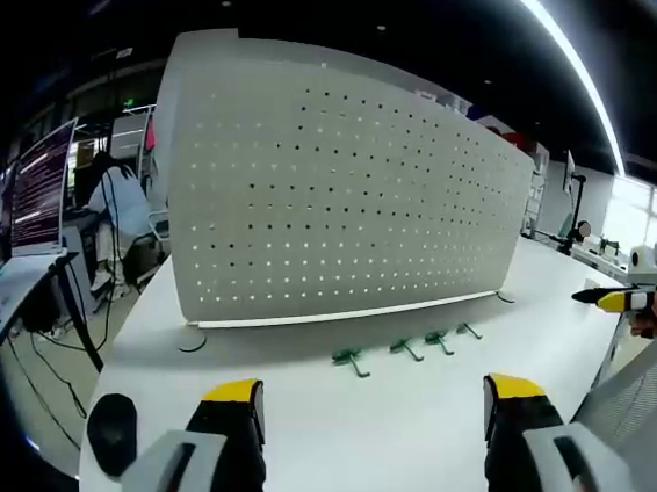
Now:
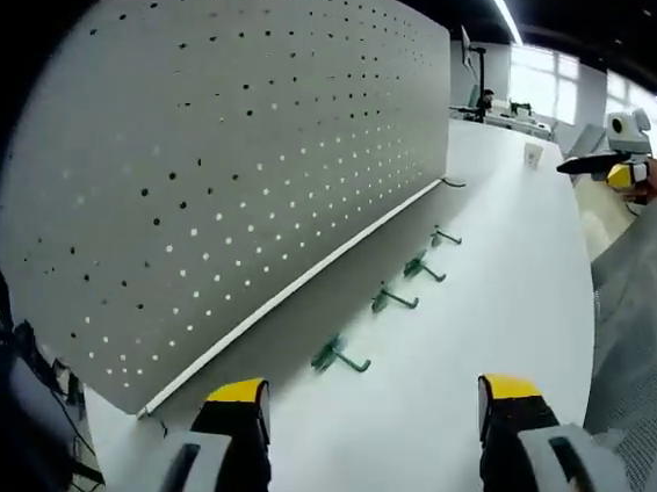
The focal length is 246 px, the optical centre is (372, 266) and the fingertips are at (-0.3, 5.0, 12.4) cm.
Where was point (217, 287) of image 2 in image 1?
[283, 285]
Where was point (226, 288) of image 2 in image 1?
[289, 290]
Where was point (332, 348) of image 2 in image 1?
[351, 355]
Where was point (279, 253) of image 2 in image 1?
[333, 288]
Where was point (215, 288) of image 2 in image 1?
[282, 285]
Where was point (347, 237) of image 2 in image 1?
[391, 303]
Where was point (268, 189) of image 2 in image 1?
[345, 243]
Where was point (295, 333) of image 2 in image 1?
[327, 339]
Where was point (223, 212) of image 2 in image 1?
[309, 243]
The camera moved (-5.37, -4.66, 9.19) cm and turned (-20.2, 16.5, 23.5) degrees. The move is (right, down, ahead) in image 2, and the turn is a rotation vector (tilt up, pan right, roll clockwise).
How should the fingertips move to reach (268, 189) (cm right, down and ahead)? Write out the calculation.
Same point in image 1: (345, 243)
Lens distortion: too large to triangulate
Depth ~ 20.9 cm
Right of the camera ~ -9.7 cm
Down from the camera ~ -7.2 cm
From the fingertips = (right, down, depth) - fingertips = (-9.7, -7.2, 20.9) - (-0.3, 5.0, 12.4) = (-9.4, -12.2, 8.5) cm
Would closing now pinch that exact spot? no
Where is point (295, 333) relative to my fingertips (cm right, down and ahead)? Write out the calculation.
Same point in image 1: (327, 339)
Lens distortion: small
With the camera's turn undone = (327, 339) rotated by (20.2, -16.5, -23.5) degrees = (271, 281)
Disparity in y = 281 - 333 = -52 px
Pixels from centre = 281 - 266 = 15 px
Depth = (focal length * move down - pixels from centre * move ahead) / disparity = (246 * (-4.66) - 15 * 9.19) / (-52) = (-1146.36 - 137.85) / (-52) = -1284.21 / (-52) = 24.7 cm
Right of the camera ~ -8.2 cm
Down from the camera ~ 7.2 cm
From the fingertips = (right, down, depth) - fingertips = (-8.2, 7.2, 24.7) - (-0.3, 5.0, 12.4) = (-7.9, 2.2, 12.3) cm
Would closing now pinch that exact spot? no
